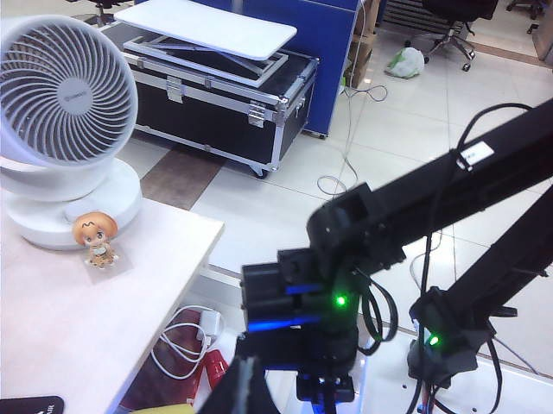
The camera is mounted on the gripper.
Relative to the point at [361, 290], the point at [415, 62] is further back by 2.78 m.
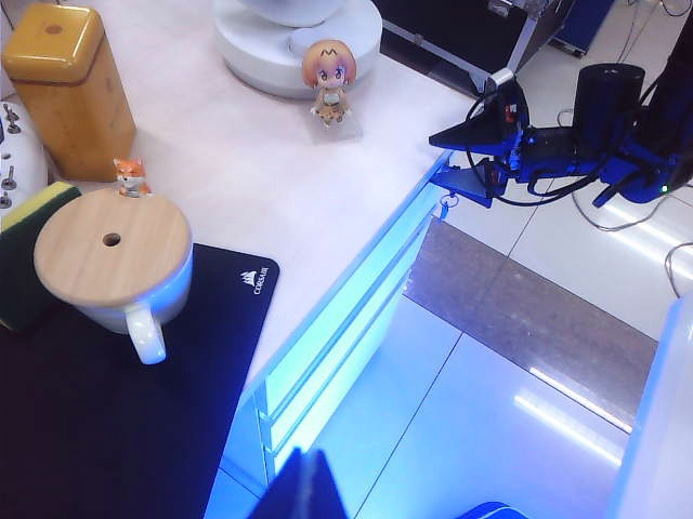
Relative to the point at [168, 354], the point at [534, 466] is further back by 0.71 m.
